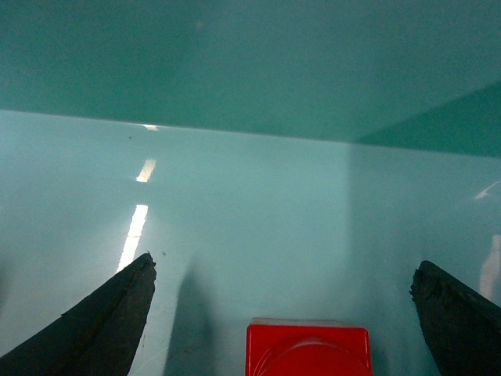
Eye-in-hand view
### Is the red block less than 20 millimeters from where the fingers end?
Nope.

